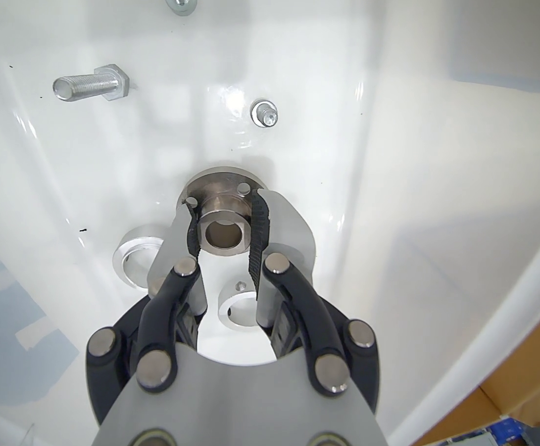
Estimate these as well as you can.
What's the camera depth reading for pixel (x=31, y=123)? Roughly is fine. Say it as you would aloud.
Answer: Ninety-nine millimetres.
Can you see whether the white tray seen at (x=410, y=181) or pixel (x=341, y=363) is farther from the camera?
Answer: The white tray seen at (x=410, y=181).
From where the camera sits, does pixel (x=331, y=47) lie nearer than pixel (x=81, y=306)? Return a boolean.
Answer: True
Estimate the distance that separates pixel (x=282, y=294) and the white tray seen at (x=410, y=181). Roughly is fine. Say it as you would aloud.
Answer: One hundred twenty-three millimetres.
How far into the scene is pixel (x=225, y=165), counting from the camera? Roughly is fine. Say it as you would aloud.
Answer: One hundred twenty-seven millimetres.
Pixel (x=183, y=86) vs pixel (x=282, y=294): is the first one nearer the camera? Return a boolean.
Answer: False
